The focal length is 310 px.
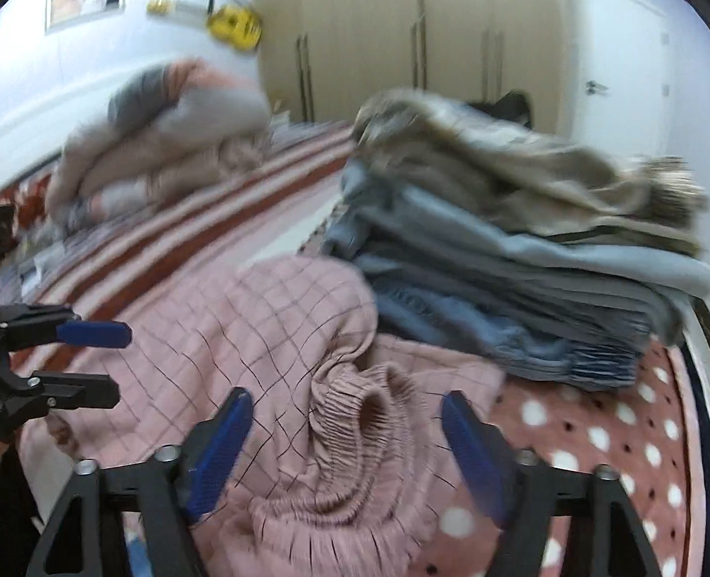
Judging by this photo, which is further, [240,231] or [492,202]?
[240,231]

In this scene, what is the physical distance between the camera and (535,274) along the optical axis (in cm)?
16.5

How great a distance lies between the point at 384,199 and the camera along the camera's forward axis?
213 mm

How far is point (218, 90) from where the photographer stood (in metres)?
0.51

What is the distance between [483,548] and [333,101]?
89.69 inches

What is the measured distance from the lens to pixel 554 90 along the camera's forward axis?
123.1 cm

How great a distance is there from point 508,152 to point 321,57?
215.9 centimetres

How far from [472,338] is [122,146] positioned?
83.8 cm

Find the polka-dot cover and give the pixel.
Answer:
(597, 447)

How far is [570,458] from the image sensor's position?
0.14 meters

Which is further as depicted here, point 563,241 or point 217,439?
point 563,241

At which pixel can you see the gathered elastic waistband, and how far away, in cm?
(376, 413), 14.2 cm

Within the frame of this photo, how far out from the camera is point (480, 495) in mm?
66

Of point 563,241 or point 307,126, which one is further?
point 307,126

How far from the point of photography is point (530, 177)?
0.15 metres

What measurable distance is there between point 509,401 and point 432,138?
18.4 centimetres

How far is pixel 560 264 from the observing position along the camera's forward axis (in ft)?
0.50

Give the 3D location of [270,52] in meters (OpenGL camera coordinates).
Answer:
(-0.605, 1.794, -1.760)

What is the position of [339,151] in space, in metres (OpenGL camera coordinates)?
(-0.041, 0.383, -0.798)
